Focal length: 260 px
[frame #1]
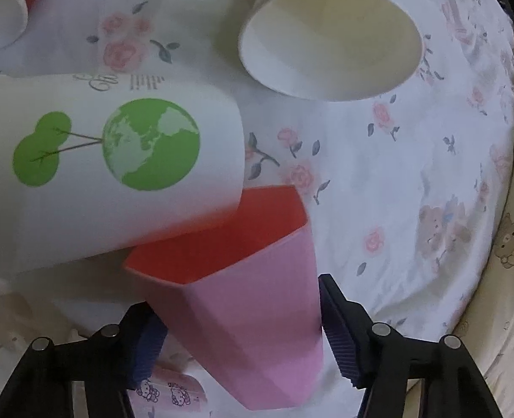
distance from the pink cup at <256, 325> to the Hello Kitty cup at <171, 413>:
69mm
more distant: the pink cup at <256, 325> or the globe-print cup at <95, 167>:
The pink cup
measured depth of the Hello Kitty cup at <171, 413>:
86mm
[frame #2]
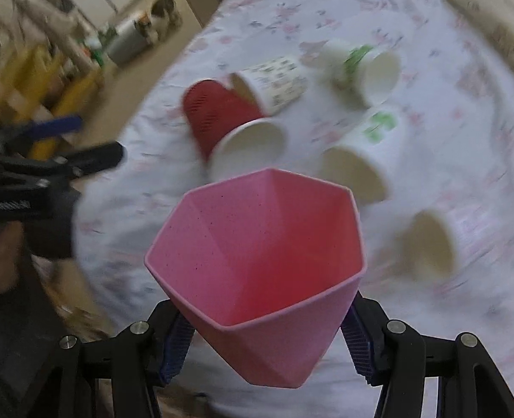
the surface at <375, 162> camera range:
194mm
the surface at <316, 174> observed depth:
272mm
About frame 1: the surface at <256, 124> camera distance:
118mm
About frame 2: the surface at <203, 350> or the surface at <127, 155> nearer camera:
The surface at <203, 350>
